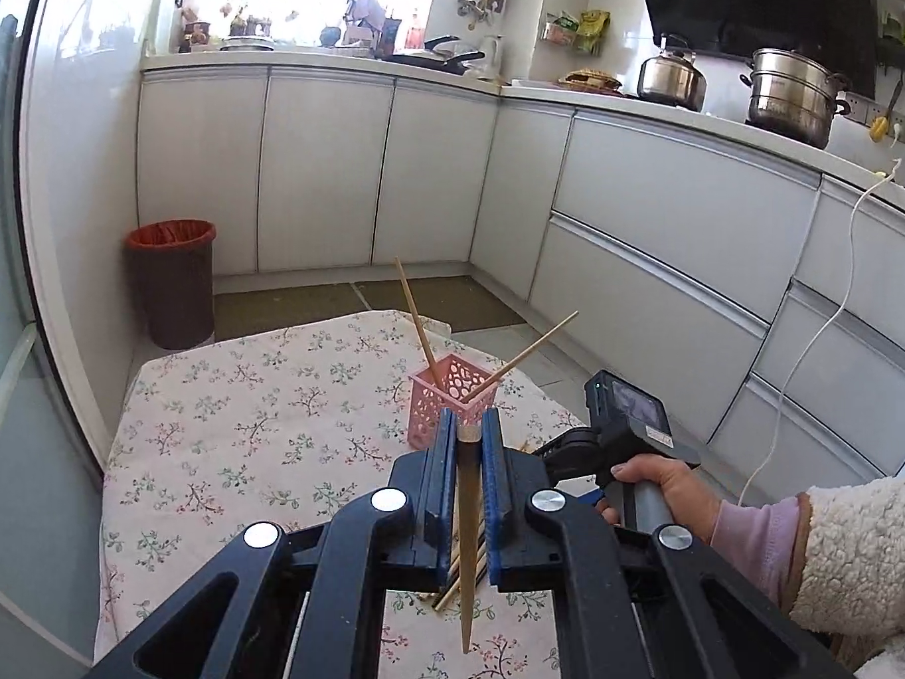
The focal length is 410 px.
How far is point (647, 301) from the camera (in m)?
0.930
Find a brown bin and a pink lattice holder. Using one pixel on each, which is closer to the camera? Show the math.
Brown bin: pixel (170, 256), depth ≈ 75.4 cm
Pink lattice holder: pixel (462, 377), depth ≈ 47.0 cm
Comparison: 47.0 < 75.4
Closer: pink lattice holder
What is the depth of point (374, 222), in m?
1.310
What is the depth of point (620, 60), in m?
1.414
